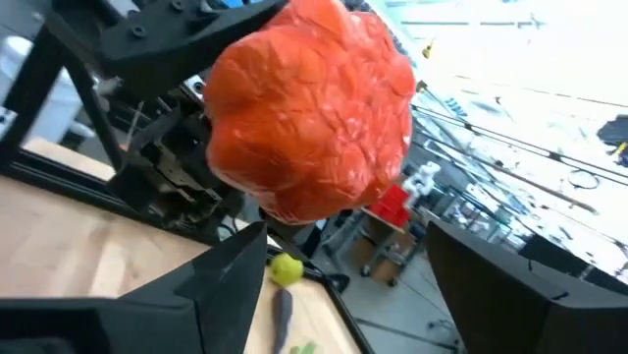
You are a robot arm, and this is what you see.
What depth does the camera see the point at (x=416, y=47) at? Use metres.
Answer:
4.48 m
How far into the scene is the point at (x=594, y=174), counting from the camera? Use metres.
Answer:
3.76 m
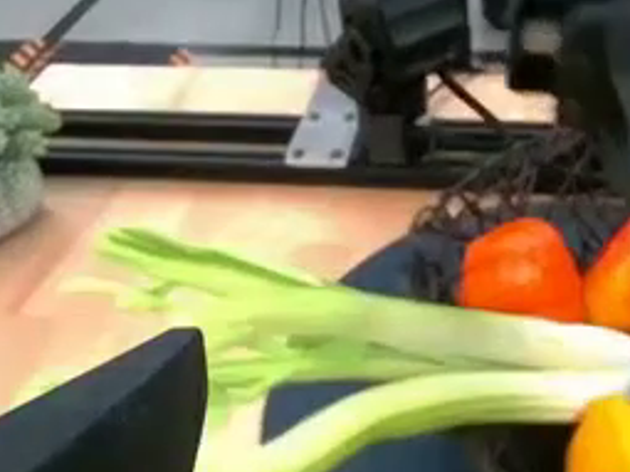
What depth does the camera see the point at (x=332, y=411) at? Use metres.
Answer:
0.27 m
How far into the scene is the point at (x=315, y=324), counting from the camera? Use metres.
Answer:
0.30 m
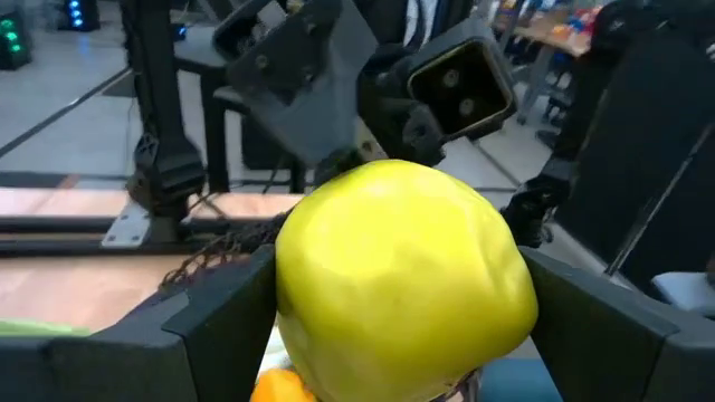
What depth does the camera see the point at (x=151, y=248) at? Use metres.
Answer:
0.52 m
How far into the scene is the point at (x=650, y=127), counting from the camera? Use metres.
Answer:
1.70 m
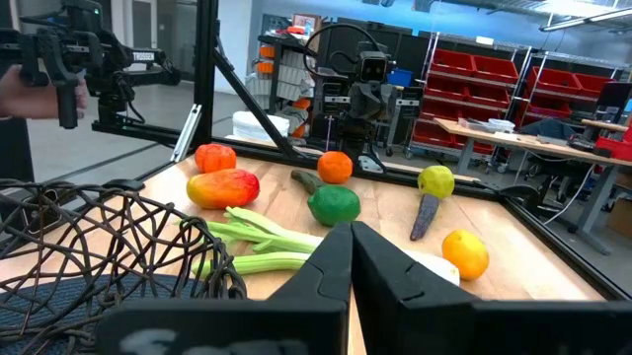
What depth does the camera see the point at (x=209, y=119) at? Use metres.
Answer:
0.74 m
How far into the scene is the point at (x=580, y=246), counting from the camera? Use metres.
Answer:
2.47 m
